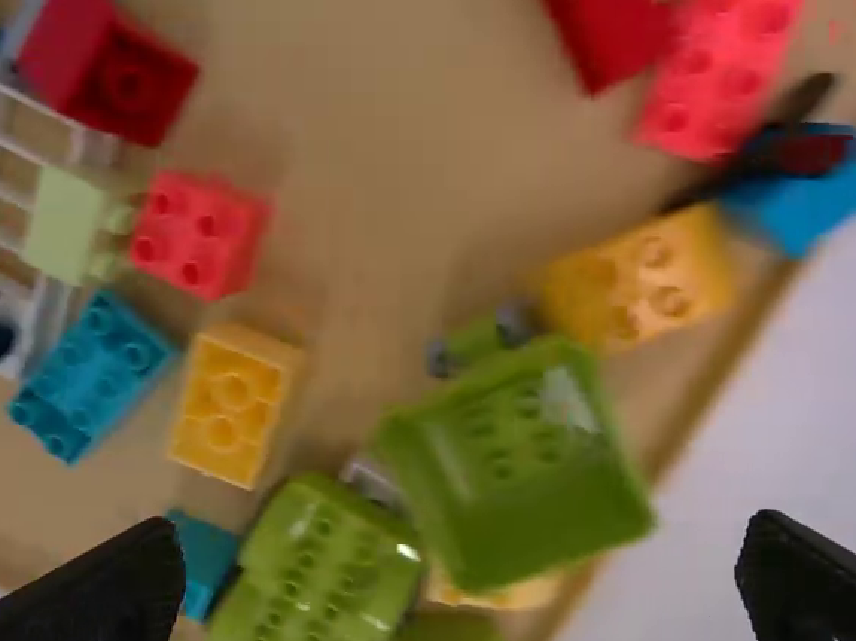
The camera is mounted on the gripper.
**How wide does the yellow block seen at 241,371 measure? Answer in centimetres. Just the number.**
3.3

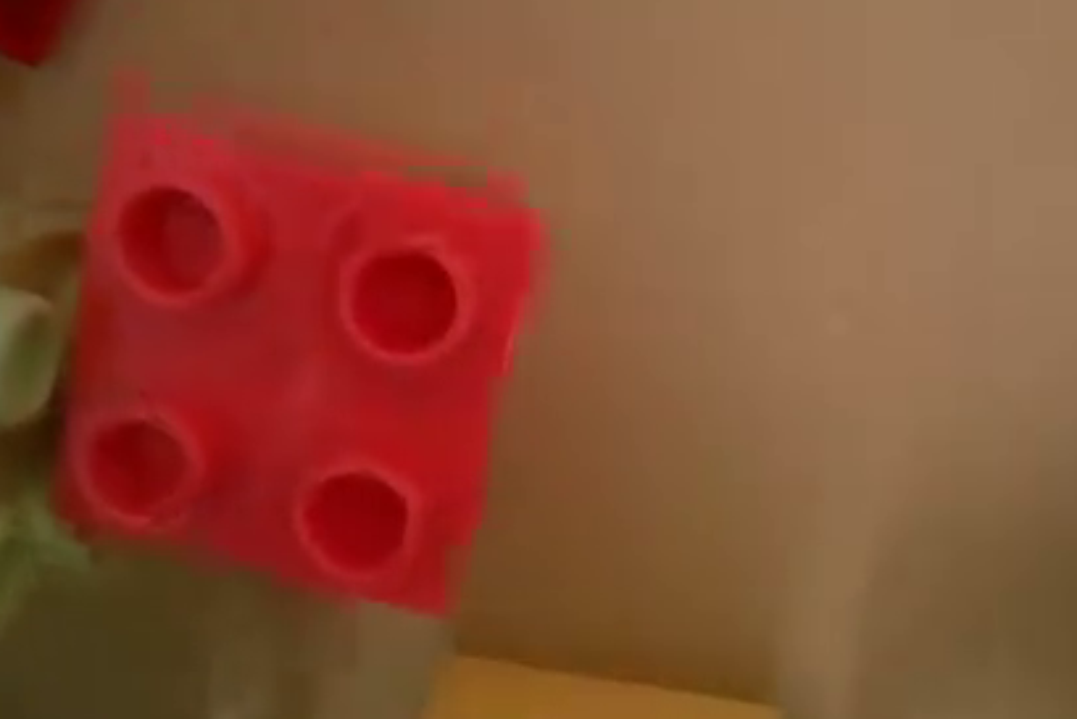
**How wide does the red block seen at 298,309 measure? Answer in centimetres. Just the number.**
3.1

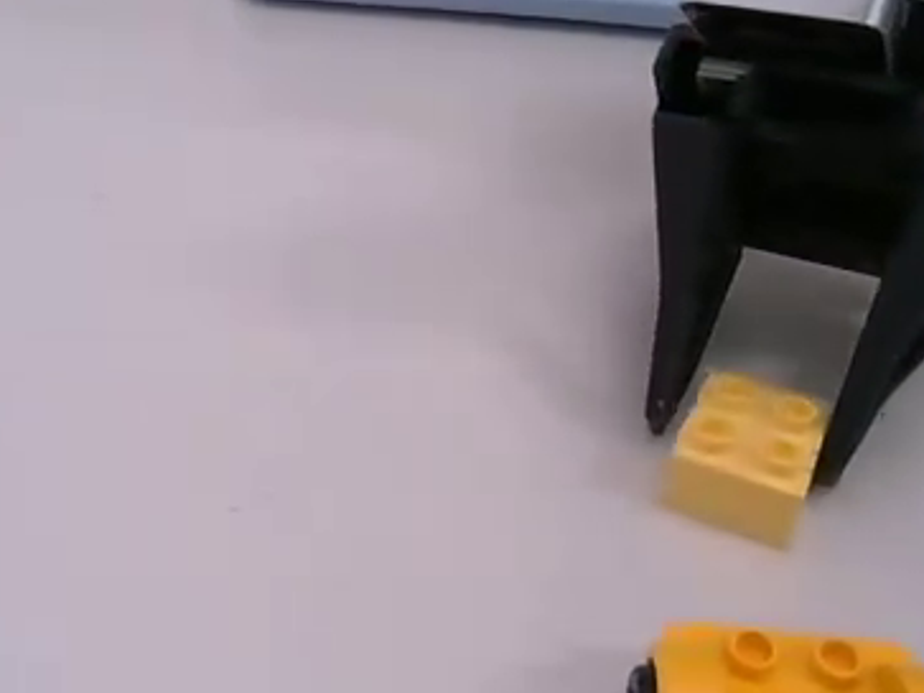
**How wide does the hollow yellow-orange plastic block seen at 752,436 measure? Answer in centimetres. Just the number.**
3.1

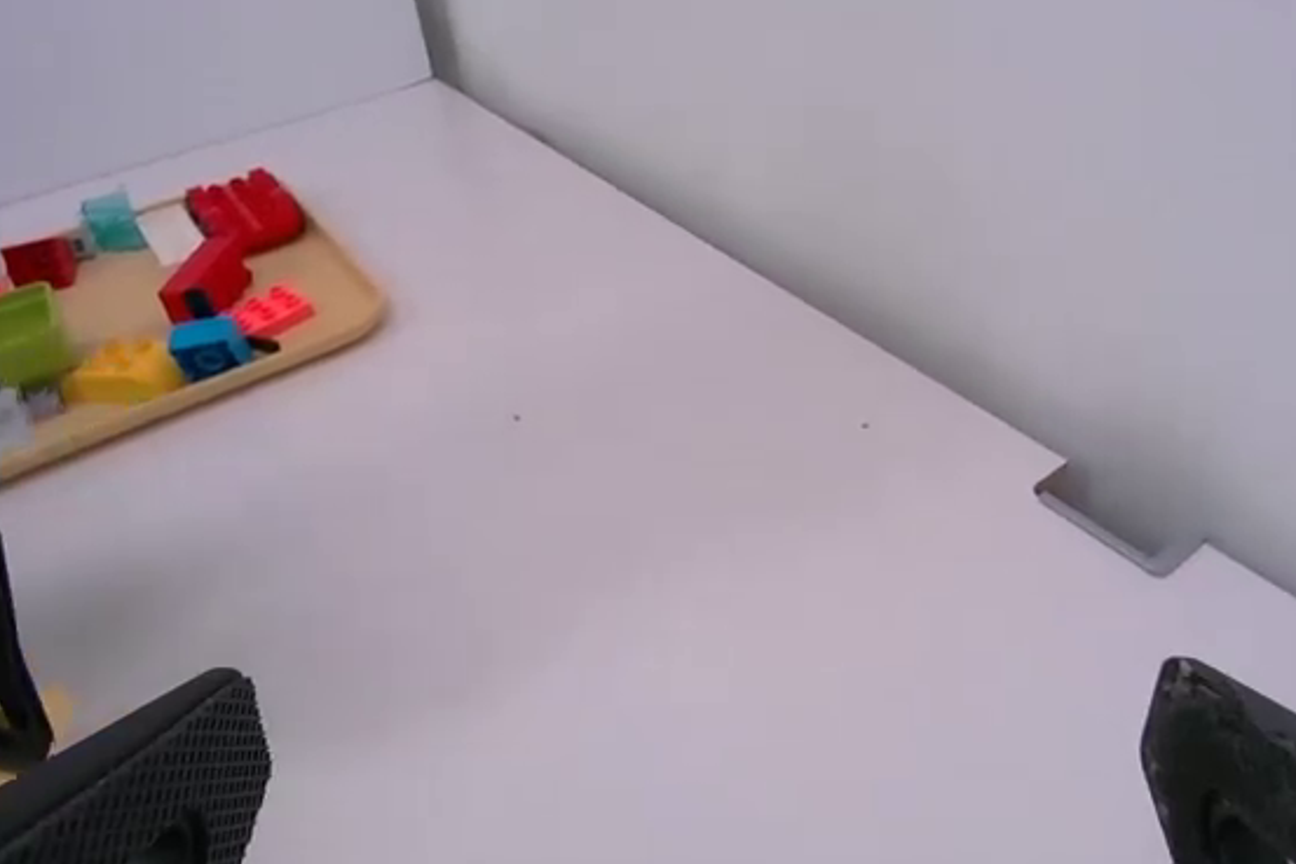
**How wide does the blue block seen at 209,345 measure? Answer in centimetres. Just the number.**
3.6

